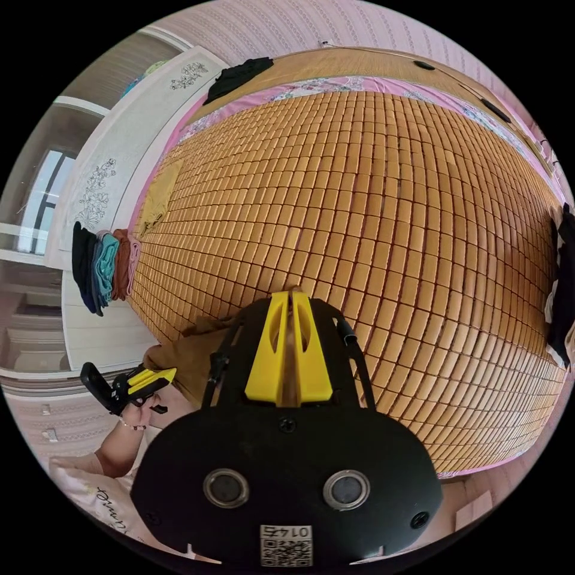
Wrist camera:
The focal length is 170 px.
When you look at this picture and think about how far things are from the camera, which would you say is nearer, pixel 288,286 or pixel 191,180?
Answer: pixel 288,286
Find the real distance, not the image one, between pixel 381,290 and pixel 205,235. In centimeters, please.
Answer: 33.5
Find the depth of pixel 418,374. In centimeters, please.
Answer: 15.9
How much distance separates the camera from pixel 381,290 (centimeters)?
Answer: 18.8
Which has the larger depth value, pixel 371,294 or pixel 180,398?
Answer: pixel 180,398
